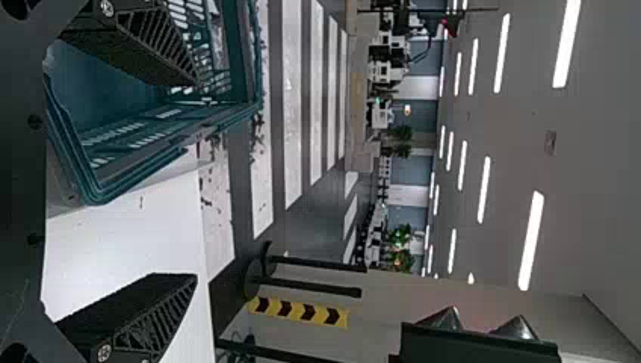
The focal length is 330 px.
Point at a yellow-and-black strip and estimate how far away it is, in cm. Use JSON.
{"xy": [297, 312], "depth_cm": 252.9}
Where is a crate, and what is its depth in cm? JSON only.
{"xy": [126, 123], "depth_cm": 40.1}
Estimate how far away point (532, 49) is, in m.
4.241
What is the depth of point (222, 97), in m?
0.464
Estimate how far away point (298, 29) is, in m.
3.325
